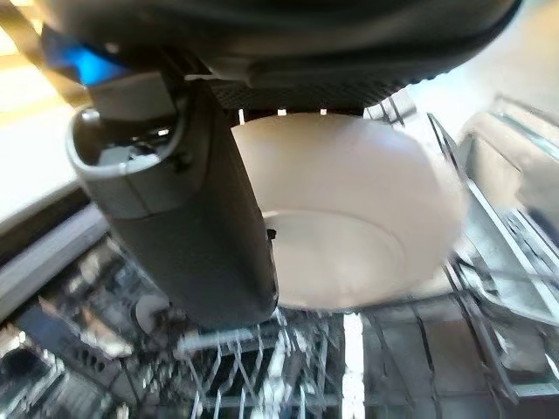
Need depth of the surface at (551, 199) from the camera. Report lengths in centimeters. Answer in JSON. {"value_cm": 24.5}
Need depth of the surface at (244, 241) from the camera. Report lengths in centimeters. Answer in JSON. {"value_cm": 6.5}
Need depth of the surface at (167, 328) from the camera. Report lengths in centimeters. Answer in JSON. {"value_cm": 32.5}
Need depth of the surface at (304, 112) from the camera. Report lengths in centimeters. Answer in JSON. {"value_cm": 9.7}
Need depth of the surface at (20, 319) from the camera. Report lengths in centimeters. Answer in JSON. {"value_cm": 19.3}
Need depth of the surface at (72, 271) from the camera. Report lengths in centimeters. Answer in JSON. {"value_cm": 22.8}
